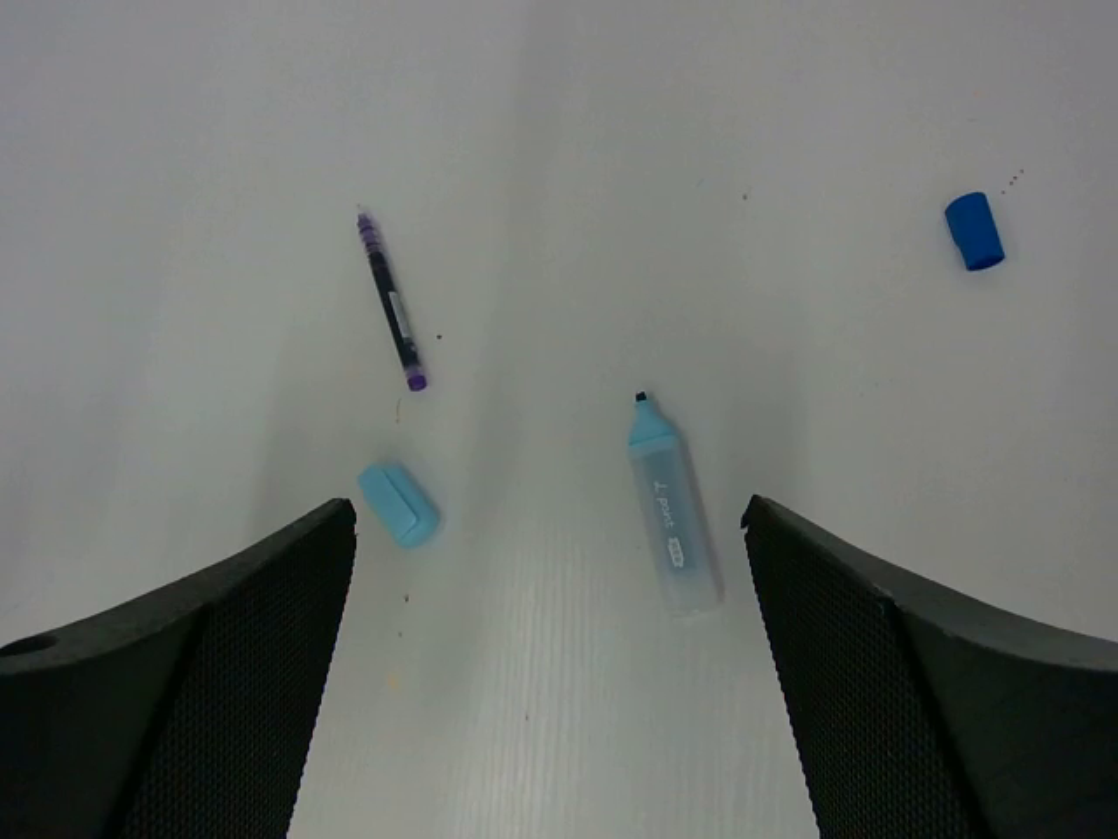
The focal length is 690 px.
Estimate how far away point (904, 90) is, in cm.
32.6
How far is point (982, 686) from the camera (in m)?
0.07
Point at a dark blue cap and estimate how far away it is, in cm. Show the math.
Position in the image: (968, 214)
Edge pixels: (962, 195), (986, 268)
Span in the image = √((986 − 962)² + (268 − 195)²) = 77 px
Real span ≈ 3.4 cm
Distance from the camera = focal length × real span ÷ span in the image = 690 × 3.4 ÷ 77 = 30.5 cm
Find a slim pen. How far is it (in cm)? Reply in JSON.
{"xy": [371, 236], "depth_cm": 39.0}
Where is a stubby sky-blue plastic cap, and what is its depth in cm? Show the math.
Position in the image: (393, 497)
Edge pixels: (371, 465), (427, 539)
Span in the image = √((427 − 371)² + (539 − 465)²) = 93 px
Real span ≈ 4.7 cm
Distance from the camera = focal length × real span ÷ span in the image = 690 × 4.7 ÷ 93 = 34.9 cm
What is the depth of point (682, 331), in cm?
33.1
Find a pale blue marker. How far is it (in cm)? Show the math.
Position in the image: (669, 502)
Edge pixels: (641, 392), (696, 611)
Span in the image = √((696 − 641)² + (611 − 392)²) = 226 px
Real span ≈ 10.2 cm
Distance from the camera = focal length × real span ÷ span in the image = 690 × 10.2 ÷ 226 = 31.1 cm
